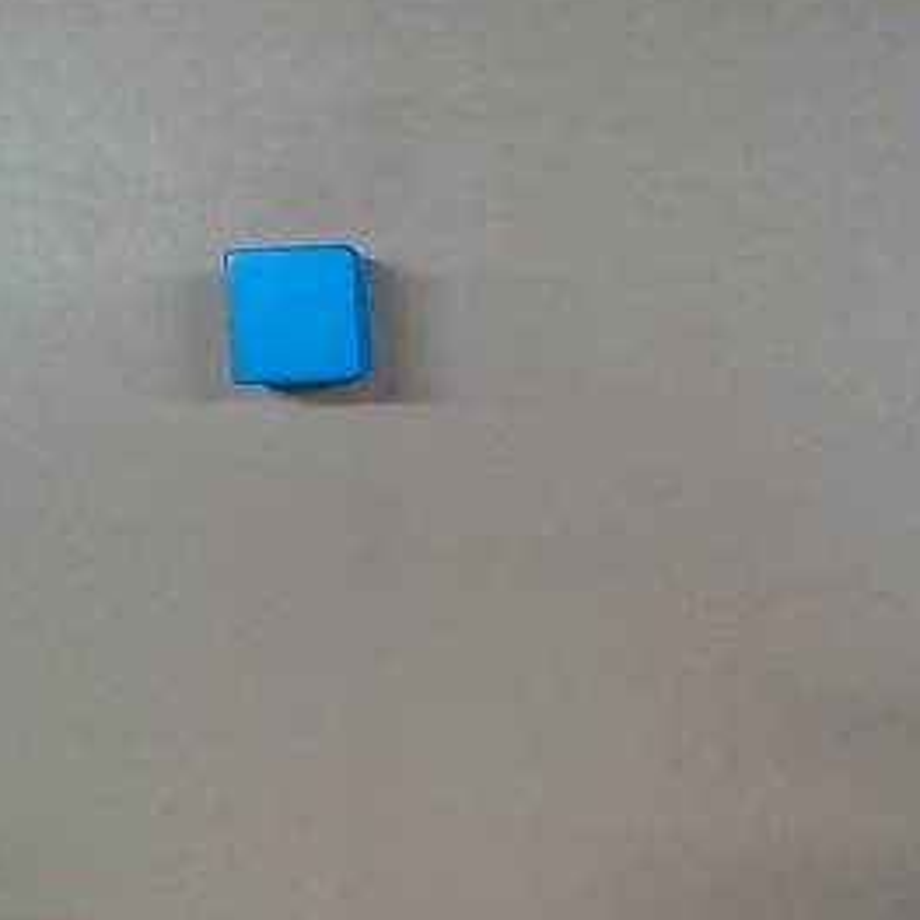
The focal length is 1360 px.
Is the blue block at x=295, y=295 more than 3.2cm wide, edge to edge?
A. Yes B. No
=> A. Yes
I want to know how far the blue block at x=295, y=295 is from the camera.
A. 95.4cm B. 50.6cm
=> B. 50.6cm
